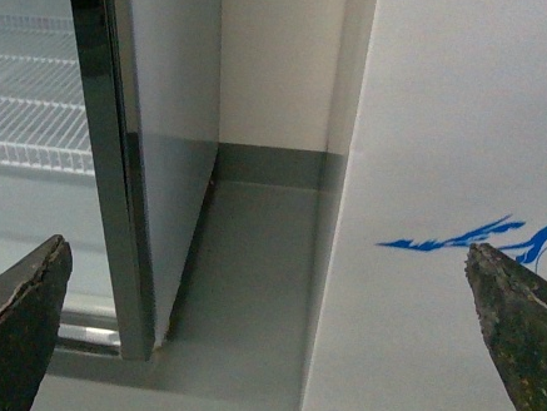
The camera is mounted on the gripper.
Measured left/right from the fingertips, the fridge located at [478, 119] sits 6.8 inches to the right.
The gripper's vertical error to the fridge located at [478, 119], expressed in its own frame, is 3.5 inches down.
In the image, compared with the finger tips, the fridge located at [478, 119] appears higher.
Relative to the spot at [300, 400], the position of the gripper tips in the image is higher.
